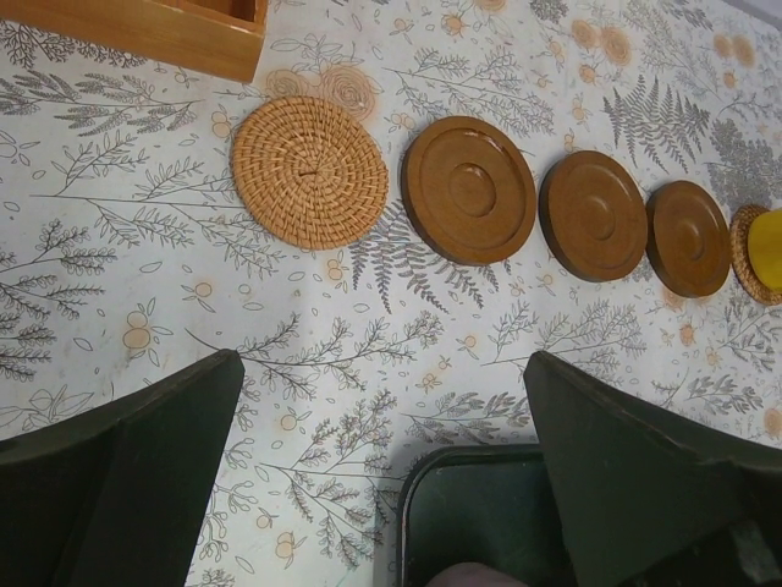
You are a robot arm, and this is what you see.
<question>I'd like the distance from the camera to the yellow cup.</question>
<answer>about 45.9cm</answer>
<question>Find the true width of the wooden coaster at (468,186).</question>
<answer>about 10.8cm</answer>
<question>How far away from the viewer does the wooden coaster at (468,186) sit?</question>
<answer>about 34.5cm</answer>
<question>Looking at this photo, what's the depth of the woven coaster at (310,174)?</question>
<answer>about 29.4cm</answer>
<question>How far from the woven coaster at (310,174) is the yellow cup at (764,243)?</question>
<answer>about 44.6cm</answer>
